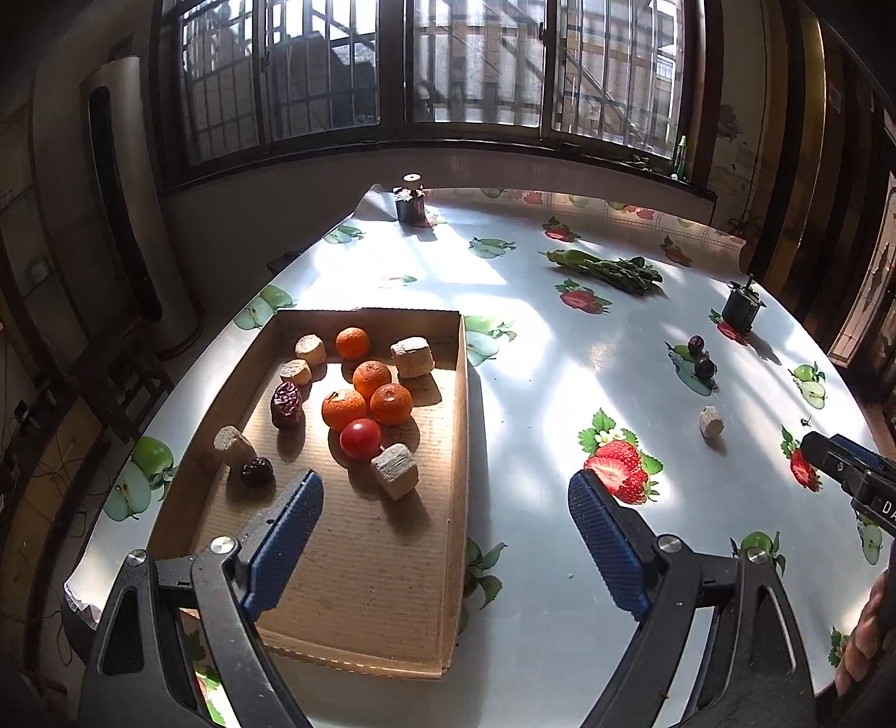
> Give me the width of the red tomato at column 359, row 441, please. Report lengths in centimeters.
The red tomato at column 359, row 441 is roughly 3.0 cm across.
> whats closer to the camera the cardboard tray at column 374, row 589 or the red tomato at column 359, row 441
Of the cardboard tray at column 374, row 589 and the red tomato at column 359, row 441, nearest the camera position is the cardboard tray.
